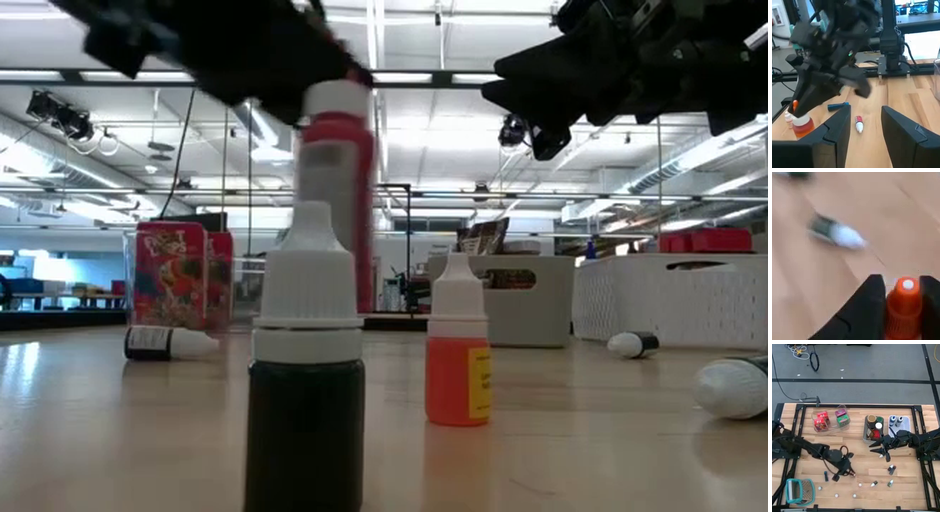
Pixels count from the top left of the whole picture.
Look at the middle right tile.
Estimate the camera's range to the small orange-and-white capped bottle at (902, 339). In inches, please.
3.9
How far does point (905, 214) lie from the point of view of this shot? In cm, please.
31.3
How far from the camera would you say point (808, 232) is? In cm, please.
29.5
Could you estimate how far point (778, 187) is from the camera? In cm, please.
33.2
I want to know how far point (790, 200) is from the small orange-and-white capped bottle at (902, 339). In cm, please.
24.8
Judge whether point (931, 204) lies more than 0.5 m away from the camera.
No.
